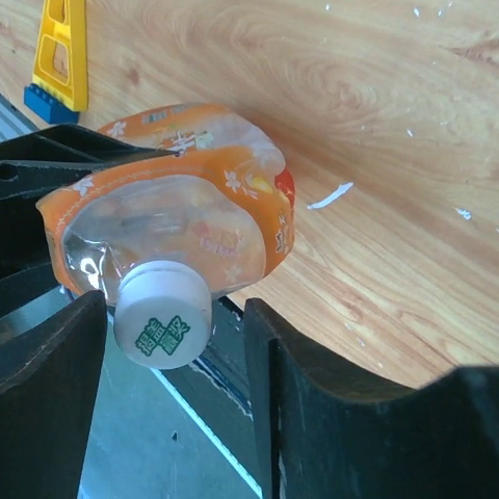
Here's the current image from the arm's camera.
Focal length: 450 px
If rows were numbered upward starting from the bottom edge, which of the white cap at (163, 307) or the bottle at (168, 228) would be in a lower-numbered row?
The white cap
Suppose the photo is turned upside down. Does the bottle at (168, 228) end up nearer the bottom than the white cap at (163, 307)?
Yes
